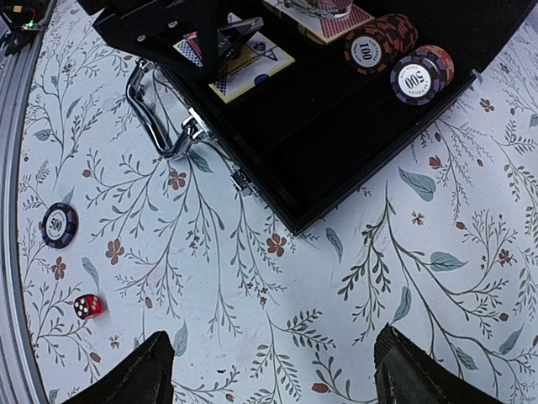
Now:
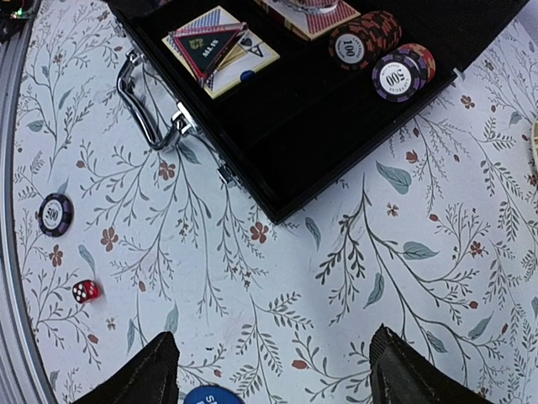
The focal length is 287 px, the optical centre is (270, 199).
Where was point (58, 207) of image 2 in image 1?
[62, 217]
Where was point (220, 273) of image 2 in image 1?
[234, 290]
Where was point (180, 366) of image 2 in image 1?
[188, 389]
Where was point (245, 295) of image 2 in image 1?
[261, 313]
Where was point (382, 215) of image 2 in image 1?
[407, 224]
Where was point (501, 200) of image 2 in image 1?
[527, 205]
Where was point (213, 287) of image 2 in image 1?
[225, 304]
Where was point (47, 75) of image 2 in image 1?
[56, 84]
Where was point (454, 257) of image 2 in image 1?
[482, 266]
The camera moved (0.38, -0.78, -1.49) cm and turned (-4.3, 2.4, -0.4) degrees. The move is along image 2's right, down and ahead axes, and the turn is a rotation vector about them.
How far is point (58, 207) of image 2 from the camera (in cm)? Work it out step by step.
Match in image 1: (62, 217)
Lens distortion: too large to triangulate
Estimated depth ~ 20.6 cm
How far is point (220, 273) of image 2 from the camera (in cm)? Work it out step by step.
Match in image 1: (234, 290)
Lens distortion: small
With the camera's turn undone = (234, 290) rotated by (4.3, -2.4, 0.4) degrees = (222, 267)
Disparity in y = 267 - 273 = -6 px, too small to triangulate
Estimated depth ~ 19.9 cm
